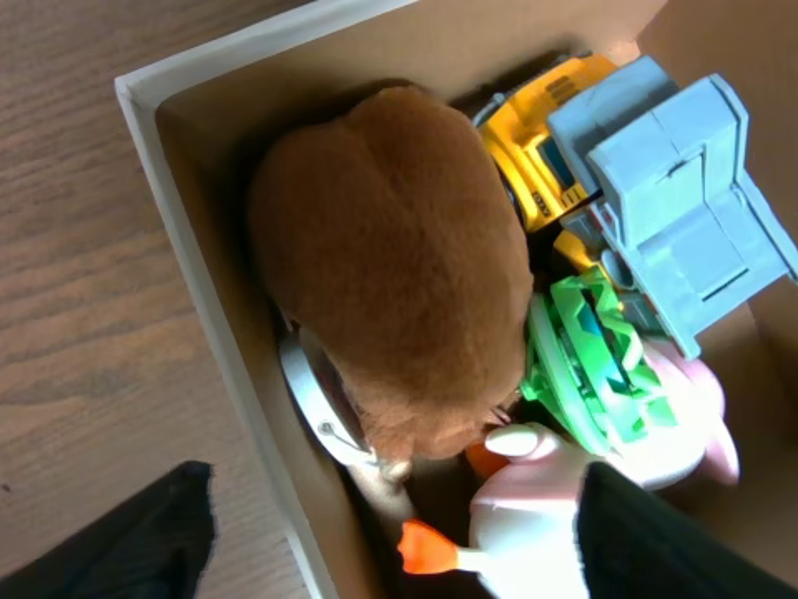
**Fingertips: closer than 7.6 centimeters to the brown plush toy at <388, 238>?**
yes

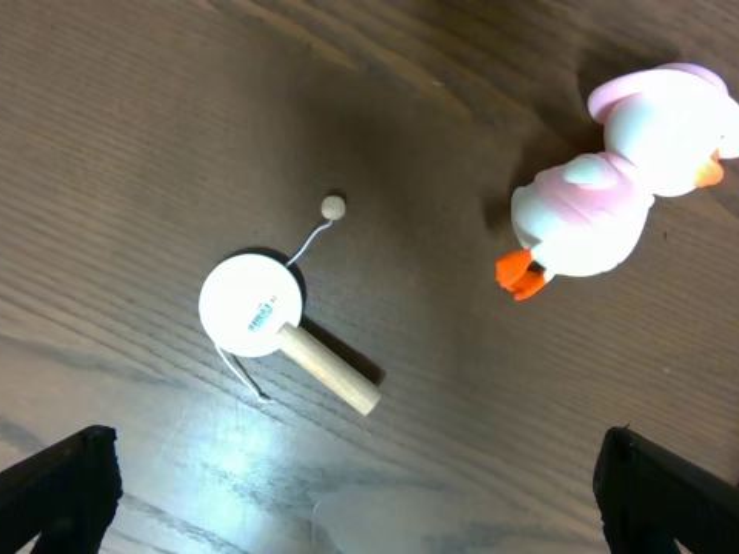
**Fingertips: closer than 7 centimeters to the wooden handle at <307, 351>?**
no

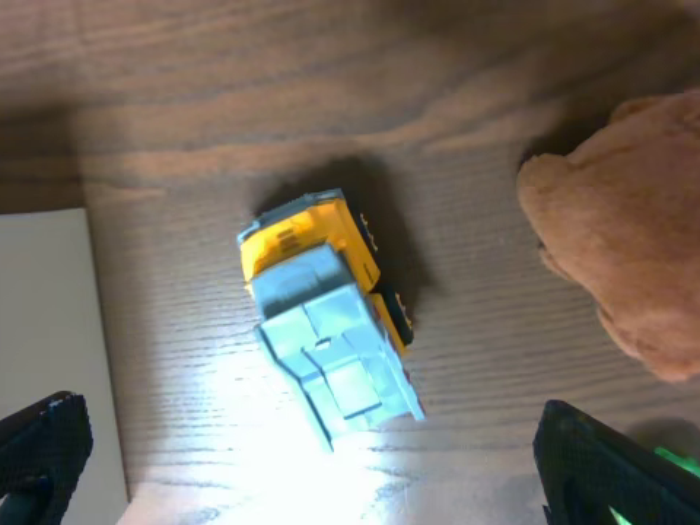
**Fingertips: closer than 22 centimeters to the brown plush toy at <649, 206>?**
yes

